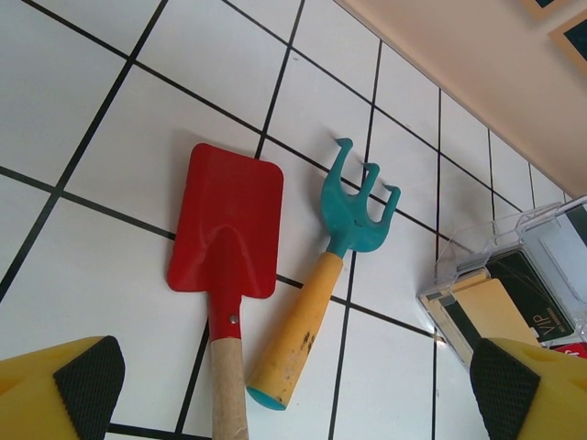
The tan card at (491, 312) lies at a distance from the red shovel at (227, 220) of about 226 mm.
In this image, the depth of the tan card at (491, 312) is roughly 292 mm.
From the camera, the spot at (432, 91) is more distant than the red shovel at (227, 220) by 208 mm.
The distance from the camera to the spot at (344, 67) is 348 mm.
